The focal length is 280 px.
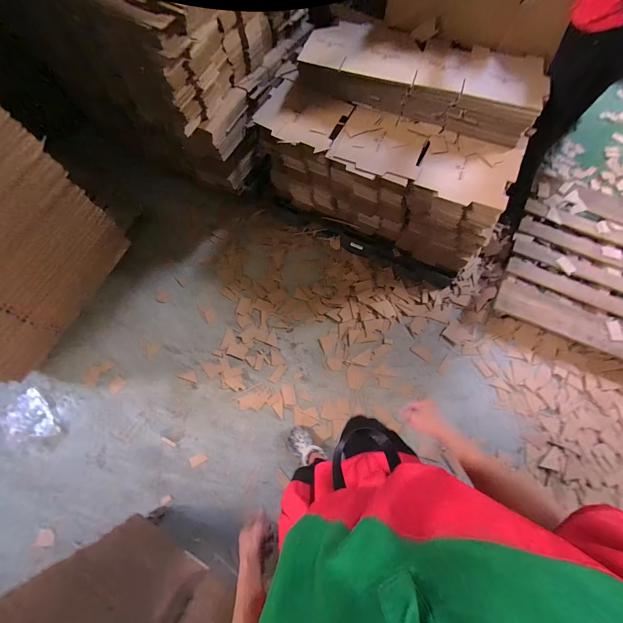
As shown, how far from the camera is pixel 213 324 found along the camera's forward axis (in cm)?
158.4

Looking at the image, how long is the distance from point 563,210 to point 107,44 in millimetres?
2475

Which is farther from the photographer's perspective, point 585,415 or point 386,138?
point 585,415

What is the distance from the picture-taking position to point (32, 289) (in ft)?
4.095

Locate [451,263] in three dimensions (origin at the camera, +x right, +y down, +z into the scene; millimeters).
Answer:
(741, -252, 1487)

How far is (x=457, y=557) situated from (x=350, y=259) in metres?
1.534

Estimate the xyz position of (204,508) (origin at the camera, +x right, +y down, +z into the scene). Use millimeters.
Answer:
(-476, 876, 1256)

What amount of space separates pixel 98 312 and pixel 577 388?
254.5 cm

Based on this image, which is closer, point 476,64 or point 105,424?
point 476,64

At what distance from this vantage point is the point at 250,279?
166.7cm

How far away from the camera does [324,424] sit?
1373 millimetres

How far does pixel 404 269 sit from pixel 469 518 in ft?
4.779

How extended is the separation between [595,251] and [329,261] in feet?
4.991

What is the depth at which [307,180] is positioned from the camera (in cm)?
142.6

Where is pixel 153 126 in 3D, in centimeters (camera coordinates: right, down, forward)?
(-81.1, -95.0, 145.1)

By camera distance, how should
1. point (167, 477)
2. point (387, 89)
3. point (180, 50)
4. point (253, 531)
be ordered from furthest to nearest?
point (167, 477) > point (387, 89) > point (180, 50) > point (253, 531)

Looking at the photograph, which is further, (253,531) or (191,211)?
(191,211)

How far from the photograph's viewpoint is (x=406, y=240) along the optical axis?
1488 mm

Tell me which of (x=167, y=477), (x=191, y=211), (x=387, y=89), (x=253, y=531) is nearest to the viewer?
(x=253, y=531)

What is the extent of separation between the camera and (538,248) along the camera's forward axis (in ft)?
5.458

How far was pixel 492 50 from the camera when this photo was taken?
122.1cm

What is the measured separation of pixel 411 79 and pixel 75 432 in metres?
2.210

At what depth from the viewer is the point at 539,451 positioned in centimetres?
134.2
